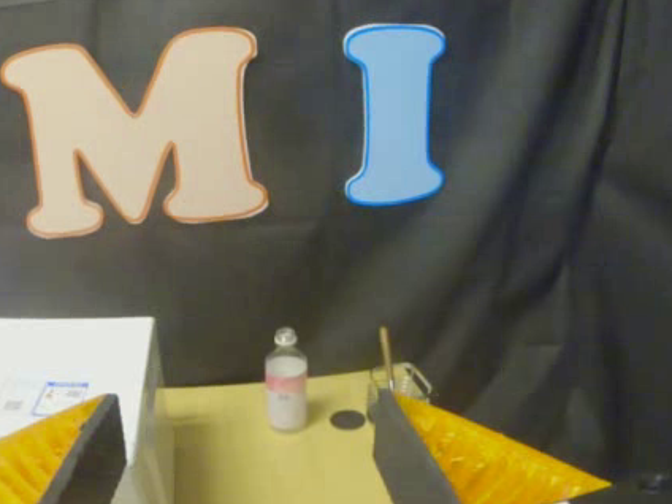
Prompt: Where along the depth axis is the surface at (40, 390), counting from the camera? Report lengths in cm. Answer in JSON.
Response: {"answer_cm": 42.0}

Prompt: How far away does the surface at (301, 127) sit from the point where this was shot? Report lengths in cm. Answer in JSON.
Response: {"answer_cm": 69.0}

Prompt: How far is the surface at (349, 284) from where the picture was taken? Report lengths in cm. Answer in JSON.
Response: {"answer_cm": 82.3}

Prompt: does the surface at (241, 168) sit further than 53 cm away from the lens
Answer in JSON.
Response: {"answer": true}

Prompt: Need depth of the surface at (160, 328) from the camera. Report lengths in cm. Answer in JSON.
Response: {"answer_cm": 77.2}

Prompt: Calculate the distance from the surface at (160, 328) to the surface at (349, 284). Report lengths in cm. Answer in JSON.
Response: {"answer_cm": 31.3}

